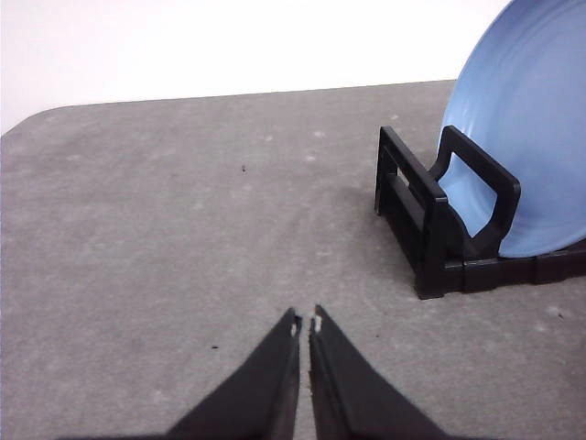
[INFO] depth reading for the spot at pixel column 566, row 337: 25.2 cm
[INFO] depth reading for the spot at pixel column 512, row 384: 22.8 cm
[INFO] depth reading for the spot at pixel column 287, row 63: 68.3 cm
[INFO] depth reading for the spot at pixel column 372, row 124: 56.1 cm
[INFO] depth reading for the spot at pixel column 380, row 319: 27.2 cm
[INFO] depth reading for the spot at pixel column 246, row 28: 65.1 cm
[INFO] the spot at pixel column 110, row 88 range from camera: 68.2 cm
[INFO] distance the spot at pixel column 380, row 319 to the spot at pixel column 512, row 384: 8.1 cm
